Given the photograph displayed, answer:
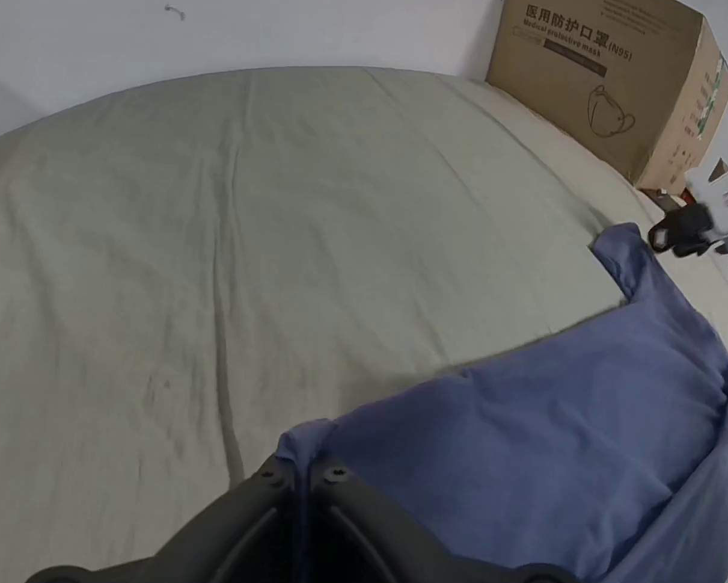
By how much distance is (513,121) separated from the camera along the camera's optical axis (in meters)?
0.67

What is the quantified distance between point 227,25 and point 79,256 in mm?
666

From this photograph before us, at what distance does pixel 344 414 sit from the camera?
0.19 meters

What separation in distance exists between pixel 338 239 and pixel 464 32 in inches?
38.13

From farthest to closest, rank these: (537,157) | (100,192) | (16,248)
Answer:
(537,157), (100,192), (16,248)

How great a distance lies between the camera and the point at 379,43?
30.02 inches

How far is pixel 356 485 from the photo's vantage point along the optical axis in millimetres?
80

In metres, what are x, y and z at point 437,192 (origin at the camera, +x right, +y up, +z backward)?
(0.084, 0.110, -0.373)

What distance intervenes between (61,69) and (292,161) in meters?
0.66

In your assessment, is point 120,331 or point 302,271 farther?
point 302,271

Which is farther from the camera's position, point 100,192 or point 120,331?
point 100,192

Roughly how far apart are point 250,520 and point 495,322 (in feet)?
0.78

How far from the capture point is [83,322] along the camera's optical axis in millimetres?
190

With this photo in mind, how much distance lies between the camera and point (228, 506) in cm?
6.7

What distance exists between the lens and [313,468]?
0.290 feet

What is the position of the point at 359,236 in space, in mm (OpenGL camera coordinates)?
(-3, 48, -298)

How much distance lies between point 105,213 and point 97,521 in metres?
0.28

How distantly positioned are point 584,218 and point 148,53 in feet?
2.89

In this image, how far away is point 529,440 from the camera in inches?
7.98

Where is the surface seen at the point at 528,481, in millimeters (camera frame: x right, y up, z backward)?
(112, -117, -185)

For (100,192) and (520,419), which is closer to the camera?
(520,419)

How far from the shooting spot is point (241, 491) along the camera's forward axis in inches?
2.94

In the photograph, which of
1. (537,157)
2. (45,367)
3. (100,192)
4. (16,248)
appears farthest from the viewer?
(537,157)
